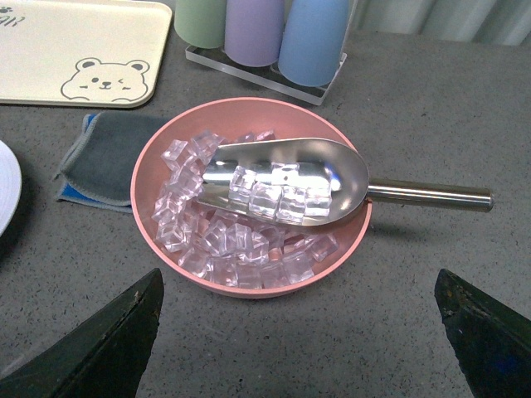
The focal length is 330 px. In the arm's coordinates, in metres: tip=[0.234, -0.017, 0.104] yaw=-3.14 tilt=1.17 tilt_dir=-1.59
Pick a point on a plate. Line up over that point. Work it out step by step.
Plate: at (10, 169)
Spot straight below the gripper: (258, 386)
Offset right in the image: about -0.259 m
Offset up in the image: about 0.180 m
Image right, in the arm's axes = (cos(yaw), sin(yaw)) = (cos(-3.14), sin(-3.14)) = (-1.000, -0.002)
Image up, in the arm's axes = (-sin(yaw), cos(yaw)) = (0.002, -1.000)
Move = offset right * image right + offset up * image up = -0.259 * (-1.000, -0.002) + 0.180 * (0.002, -1.000) = (0.259, -0.179) m
Target = tip + move = (0.234, -0.017) + (0.259, -0.179) = (0.493, -0.196) m
Length of the move = sqrt(0.259^2 + (-0.179)^2) = 0.315 m
Lined up to begin with (within 0.02 m)? 0.315 >= 0.02, so no
